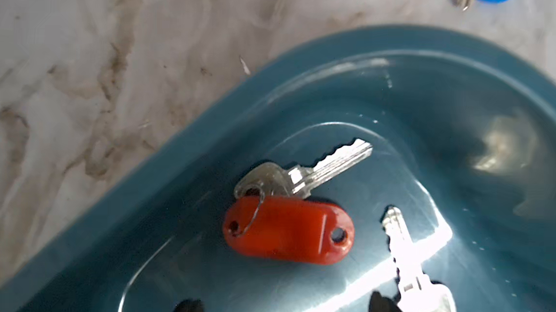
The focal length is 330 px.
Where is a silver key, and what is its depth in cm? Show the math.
Location: (270, 179)
Endpoints: (234, 193), (364, 159)
Size in pixels = √((364 − 234)² + (193 − 159)²) = 134 px
Physical size ≈ 4.9 cm
Distance from the camera = focal length × physical size ÷ size in pixels = 330 × 4.9 ÷ 134 = 12.1 cm
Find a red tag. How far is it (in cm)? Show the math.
Location: (299, 230)
Endpoints: (223, 221), (354, 236)
Size in pixels = √((354 − 223)² + (236 − 221)²) = 132 px
Physical size ≈ 4.7 cm
Distance from the camera = focal length × physical size ÷ size in pixels = 330 × 4.7 ÷ 132 = 11.8 cm
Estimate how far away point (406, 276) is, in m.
0.124
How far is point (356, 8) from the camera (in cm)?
12.1
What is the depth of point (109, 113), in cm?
11.8
